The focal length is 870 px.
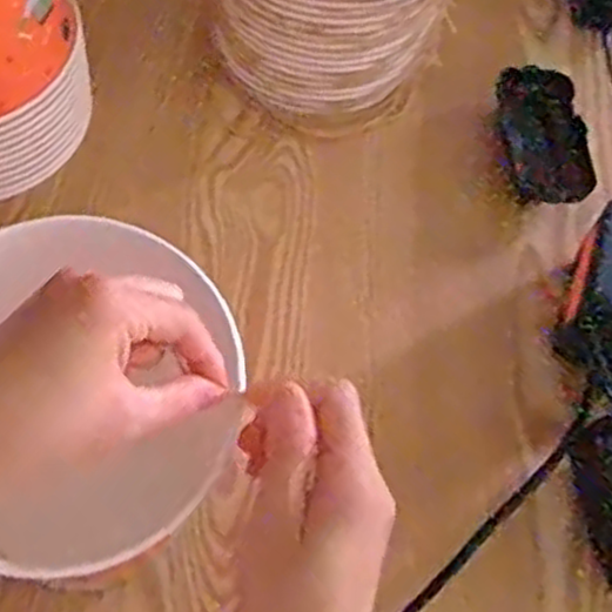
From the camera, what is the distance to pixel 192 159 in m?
0.601

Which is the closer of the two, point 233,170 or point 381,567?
point 381,567

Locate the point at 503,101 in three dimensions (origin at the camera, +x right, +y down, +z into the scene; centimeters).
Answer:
(14.2, -15.0, 64.4)

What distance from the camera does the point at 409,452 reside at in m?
0.528

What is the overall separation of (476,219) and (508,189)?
0.036m

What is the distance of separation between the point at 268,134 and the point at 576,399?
0.844 ft

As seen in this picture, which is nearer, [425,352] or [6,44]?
[6,44]

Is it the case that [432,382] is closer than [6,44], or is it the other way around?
[6,44]

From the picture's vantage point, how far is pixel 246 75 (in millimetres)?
608

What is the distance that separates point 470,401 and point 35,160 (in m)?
0.315

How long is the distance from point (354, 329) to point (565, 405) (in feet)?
0.405

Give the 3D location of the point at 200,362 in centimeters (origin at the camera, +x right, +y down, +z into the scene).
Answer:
(-4.6, 2.3, 37.7)

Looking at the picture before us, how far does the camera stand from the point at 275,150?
611 mm

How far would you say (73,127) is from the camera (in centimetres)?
58.1

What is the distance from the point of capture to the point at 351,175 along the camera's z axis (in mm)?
613

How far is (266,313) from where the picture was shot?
1.832ft

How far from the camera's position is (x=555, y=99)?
2.090 feet

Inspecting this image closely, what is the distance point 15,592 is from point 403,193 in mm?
349

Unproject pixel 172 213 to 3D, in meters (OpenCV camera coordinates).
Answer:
(-0.091, -0.063, 0.582)

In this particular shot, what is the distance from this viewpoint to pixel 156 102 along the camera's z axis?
2.006ft

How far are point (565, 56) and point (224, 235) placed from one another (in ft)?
1.021

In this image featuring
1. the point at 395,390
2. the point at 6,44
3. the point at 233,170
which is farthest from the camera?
the point at 233,170

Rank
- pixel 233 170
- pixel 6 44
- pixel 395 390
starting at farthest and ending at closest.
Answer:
pixel 233 170, pixel 395 390, pixel 6 44
